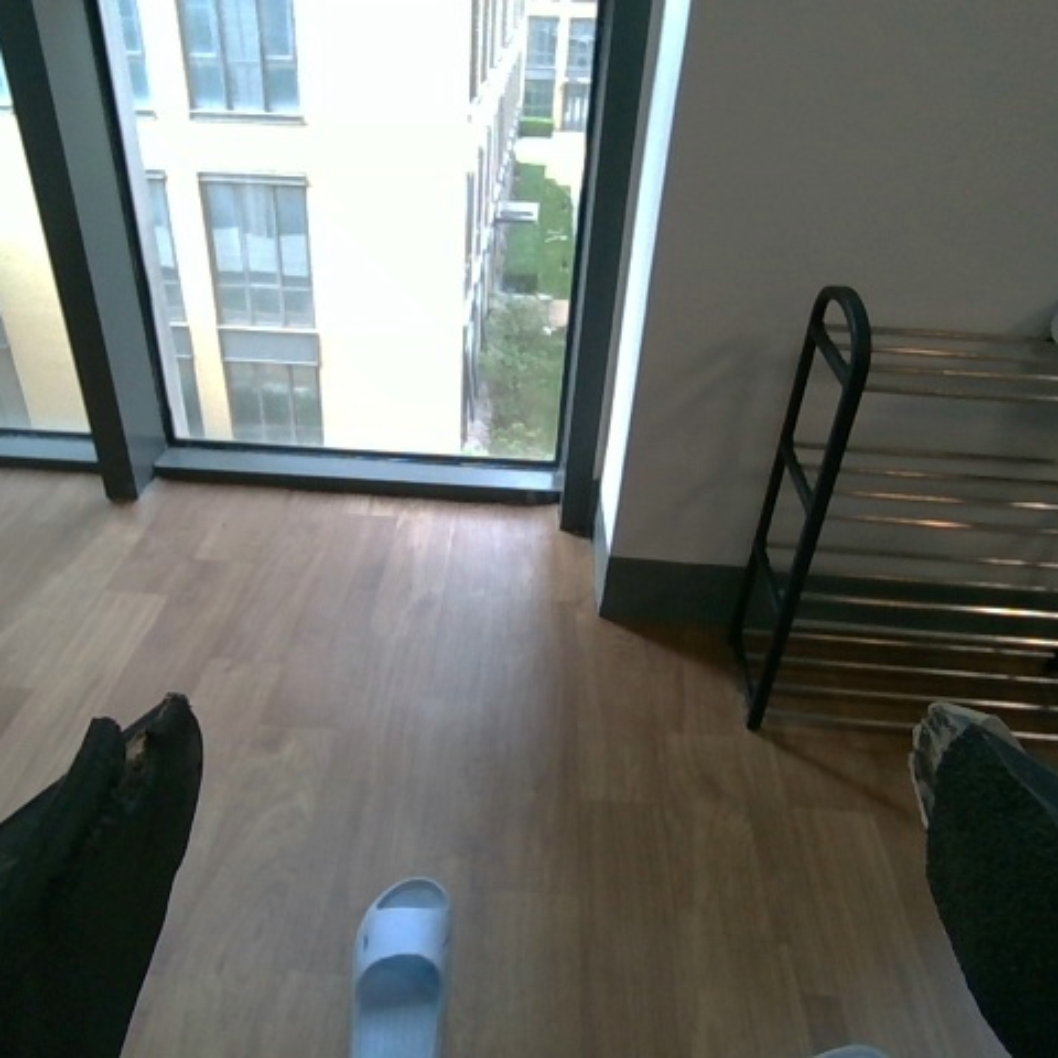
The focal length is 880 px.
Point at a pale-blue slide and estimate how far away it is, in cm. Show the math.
Position in the image: (400, 970)
Edges: (353, 966), (445, 969)
Span in pixels = sqrt((445 - 353)**2 + (969 - 966)**2) = 92 px
Physical span ~ 7.5 cm
Distance = focal length * physical span / span in pixels = 880 * 7.5 / 92 = 71.7 cm
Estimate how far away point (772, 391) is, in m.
1.00
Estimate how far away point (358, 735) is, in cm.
102.9
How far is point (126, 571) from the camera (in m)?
1.32
